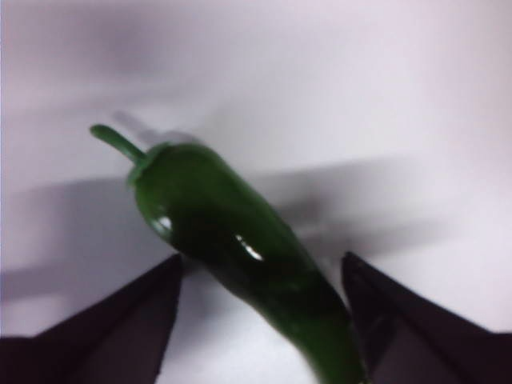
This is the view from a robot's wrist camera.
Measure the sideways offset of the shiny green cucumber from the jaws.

left: 0.009 meters

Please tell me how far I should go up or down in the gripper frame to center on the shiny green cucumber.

up: 0.015 meters

